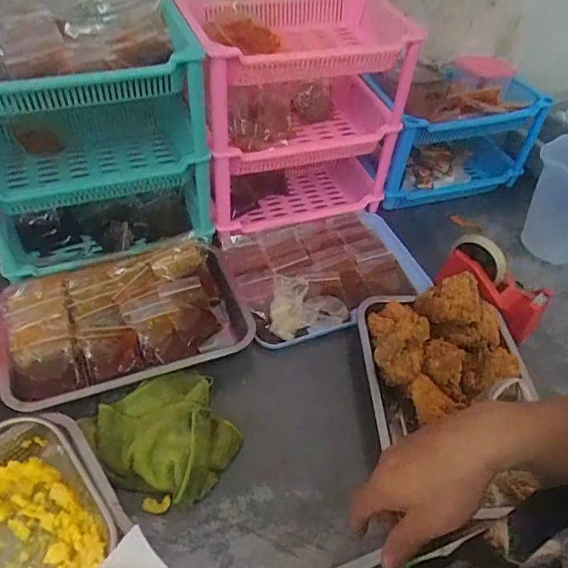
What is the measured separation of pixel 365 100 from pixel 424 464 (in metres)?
0.577

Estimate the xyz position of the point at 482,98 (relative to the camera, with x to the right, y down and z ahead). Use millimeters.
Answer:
(344, -322, 850)

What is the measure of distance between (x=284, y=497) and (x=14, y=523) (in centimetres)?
28.4

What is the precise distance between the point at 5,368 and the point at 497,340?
2.034 ft

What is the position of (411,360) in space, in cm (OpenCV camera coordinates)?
(16.0, 9.6, 61.6)

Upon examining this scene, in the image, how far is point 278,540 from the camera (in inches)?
21.09

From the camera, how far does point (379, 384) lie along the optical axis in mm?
638

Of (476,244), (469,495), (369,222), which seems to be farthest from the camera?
(369,222)

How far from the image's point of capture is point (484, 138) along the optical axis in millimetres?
877

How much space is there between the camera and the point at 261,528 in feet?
1.781

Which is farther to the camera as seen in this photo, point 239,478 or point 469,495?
point 239,478

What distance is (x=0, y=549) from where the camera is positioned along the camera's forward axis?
1.680ft

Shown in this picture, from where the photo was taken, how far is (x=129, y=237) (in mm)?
788

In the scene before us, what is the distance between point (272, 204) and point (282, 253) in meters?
0.154

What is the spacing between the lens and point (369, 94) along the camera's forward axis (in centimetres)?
75.5

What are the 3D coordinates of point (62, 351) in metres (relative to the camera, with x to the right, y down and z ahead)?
(-0.279, 0.085, 0.634)

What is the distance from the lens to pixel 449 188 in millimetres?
928

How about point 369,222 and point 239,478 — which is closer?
point 239,478

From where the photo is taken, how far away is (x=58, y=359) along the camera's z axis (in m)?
0.629

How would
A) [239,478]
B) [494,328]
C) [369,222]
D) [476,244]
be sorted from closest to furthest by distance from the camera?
[239,478]
[494,328]
[476,244]
[369,222]

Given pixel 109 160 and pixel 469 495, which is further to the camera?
pixel 109 160

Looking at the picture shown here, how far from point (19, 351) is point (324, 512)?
41.8cm

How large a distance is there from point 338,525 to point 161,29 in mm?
647
